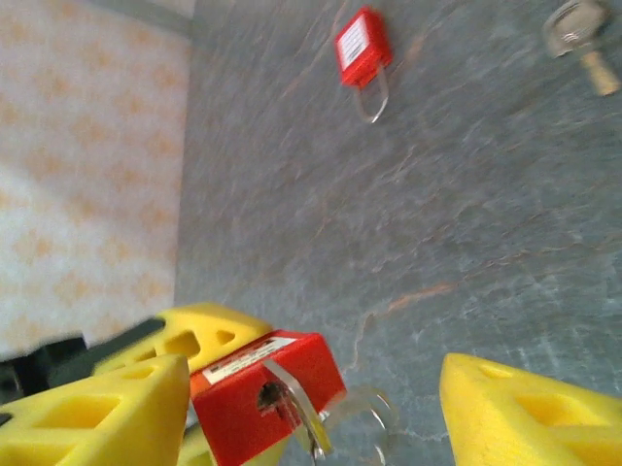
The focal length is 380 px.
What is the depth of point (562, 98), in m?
0.19
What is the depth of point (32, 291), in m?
0.62
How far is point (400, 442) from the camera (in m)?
0.25
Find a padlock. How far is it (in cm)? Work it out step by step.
Pixel: (362, 44)
Opposite edges: (340, 69), (392, 60)
Apparent span = √((392 - 340)² + (69 - 60)²) = 53 px
True span ≈ 4.1 cm
Depth = focal length · true span / apparent span = 380 · 4.1 / 53 = 29.4 cm
